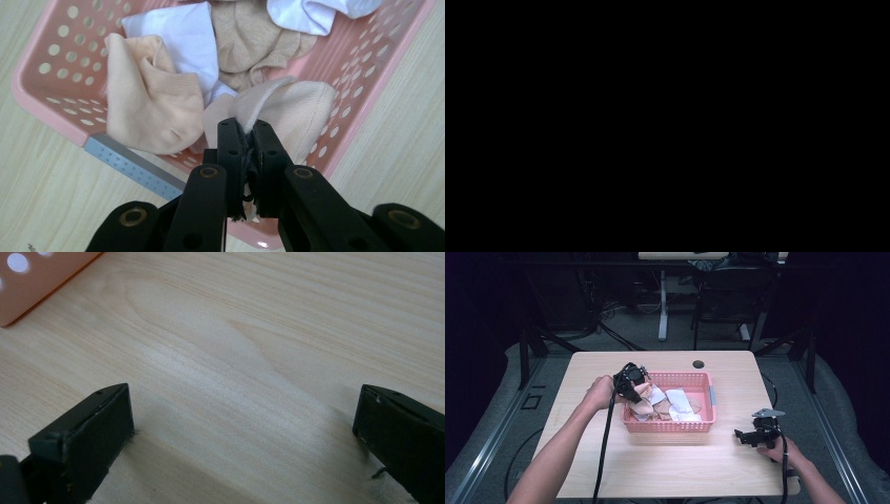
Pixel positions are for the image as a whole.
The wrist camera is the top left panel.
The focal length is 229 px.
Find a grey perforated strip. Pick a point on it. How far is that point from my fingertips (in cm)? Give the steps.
Where the fingertips would meet: pixel (241, 141), depth ≈ 11.4 cm
Grey perforated strip: pixel (130, 166), depth ≈ 14.7 cm
Ahead = object depth − fingertip depth = 14.7 − 11.4 = 3.3 cm
Right of the fingertips ≈ -6.9 cm
Down from the fingertips ≈ 1.9 cm
Distance = √(ahead² + right² + down²) = √(3.3² + (-6.9)² + 1.9²) = 7.9 cm
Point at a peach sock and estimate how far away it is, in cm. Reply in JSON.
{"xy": [149, 105], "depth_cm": 18.1}
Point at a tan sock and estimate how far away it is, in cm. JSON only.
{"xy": [252, 49], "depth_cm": 19.9}
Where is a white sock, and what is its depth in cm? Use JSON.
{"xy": [181, 40], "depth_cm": 20.2}
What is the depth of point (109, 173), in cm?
23.6
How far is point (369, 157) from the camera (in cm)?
21.8
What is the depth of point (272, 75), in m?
0.214
